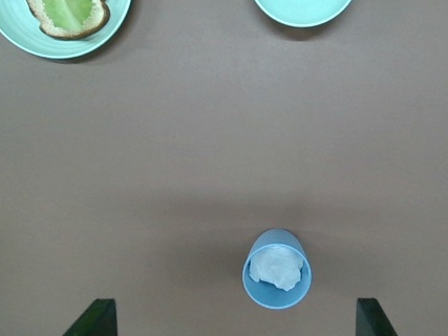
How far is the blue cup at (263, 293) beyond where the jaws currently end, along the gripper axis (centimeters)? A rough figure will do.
around 33 cm
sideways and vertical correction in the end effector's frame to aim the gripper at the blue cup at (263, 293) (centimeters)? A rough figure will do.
right 1 cm, then down 14 cm
